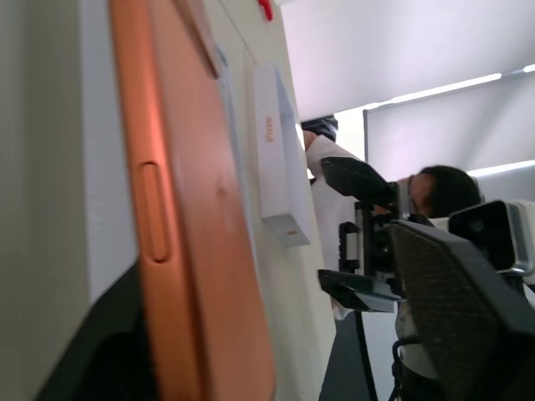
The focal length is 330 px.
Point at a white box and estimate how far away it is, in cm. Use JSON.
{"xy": [285, 187], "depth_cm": 29.4}
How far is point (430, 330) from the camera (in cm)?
7.7
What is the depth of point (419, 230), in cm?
8.7
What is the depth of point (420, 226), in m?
0.095
